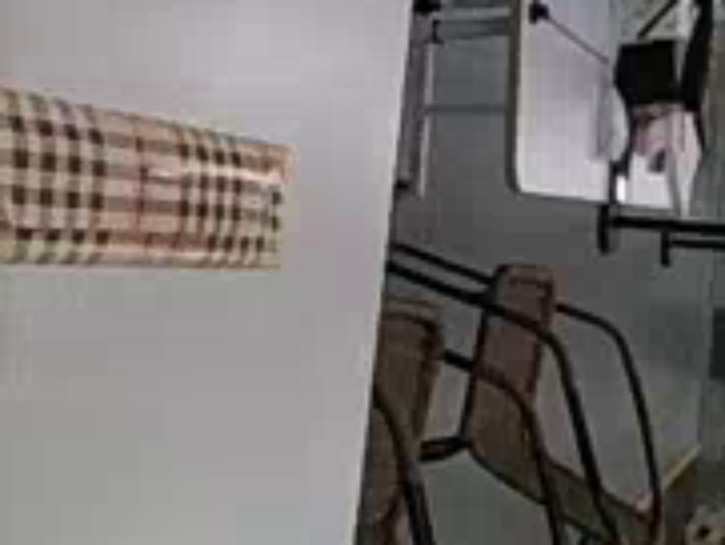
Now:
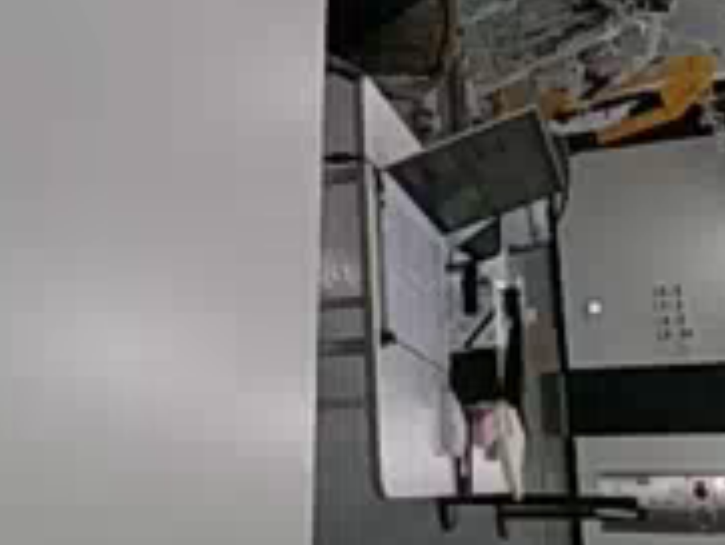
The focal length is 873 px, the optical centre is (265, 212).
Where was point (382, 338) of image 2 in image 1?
[532, 13]
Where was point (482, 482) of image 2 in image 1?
[641, 194]
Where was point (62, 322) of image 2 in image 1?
out of view
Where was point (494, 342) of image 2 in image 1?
[675, 32]
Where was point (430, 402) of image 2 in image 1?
[587, 96]
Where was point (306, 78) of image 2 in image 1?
out of view
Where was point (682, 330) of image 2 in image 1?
out of view
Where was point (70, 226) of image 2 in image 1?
out of view
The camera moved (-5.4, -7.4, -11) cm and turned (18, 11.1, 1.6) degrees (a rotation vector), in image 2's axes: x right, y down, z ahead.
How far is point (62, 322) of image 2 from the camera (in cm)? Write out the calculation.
Match in image 1: out of view, so can't triangulate
Depth ≈ 36.8 cm
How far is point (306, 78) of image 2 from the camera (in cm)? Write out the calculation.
Match in image 1: out of view, so can't triangulate
Depth ≈ 69.4 cm
